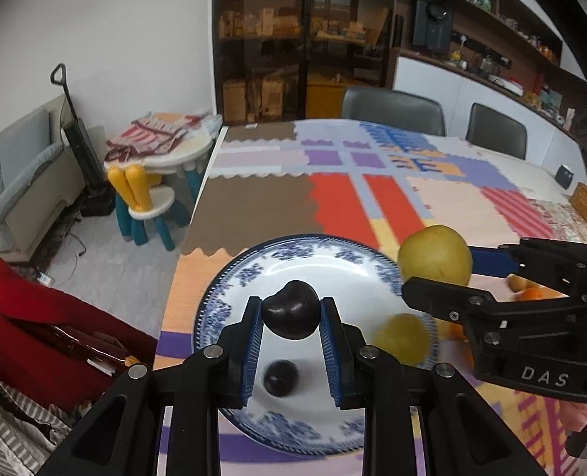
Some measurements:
Guess how far the yellow-green pear at x=402, y=339 is from the lens. 6.5 inches.
Guess how far the bigger pear at x=436, y=254 is from the lens. 5.0 inches.
Guess how far the plate at x=252, y=273 is from the lens. 9.8 inches.
Guess how far the dark plum at x=291, y=315 is from the lens. 4.3 inches.
Guess how far pixel x=498, y=240 is from the lens. 12.5 inches.
Guess how far pixel x=231, y=44 is from the lens. 36.7 inches.
What's the range from the camera to pixel x=124, y=226? 47.0 inches.
Distance from the bigger pear at x=436, y=254 to the plate at x=252, y=273? 6.8 inches.
